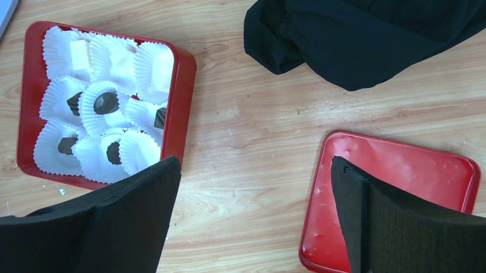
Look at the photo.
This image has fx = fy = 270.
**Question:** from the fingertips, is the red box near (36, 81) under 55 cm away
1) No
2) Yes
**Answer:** 2)

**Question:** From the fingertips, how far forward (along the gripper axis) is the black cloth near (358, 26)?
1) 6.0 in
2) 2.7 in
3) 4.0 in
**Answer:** 1)

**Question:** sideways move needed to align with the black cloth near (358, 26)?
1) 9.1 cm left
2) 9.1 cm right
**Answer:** 2)

